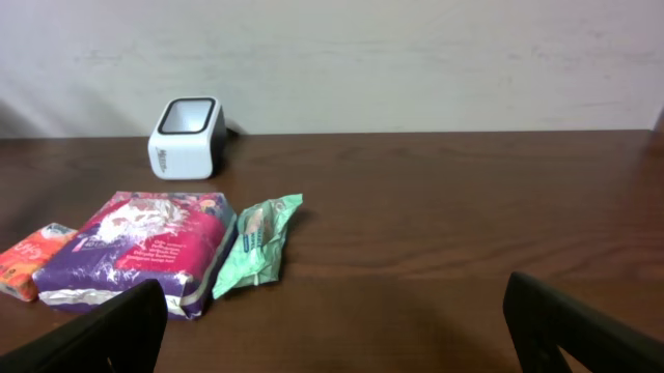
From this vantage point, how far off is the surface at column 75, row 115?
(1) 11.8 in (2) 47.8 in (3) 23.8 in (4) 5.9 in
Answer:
(3)
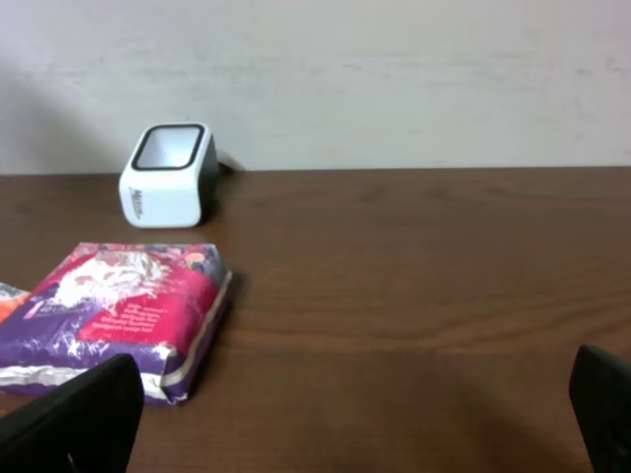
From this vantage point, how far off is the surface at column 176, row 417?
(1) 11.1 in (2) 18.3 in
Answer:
(1)
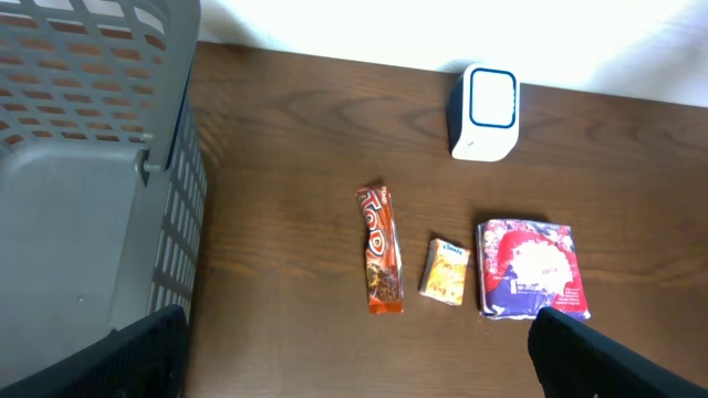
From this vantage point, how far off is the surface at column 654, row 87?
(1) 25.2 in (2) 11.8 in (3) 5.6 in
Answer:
(1)
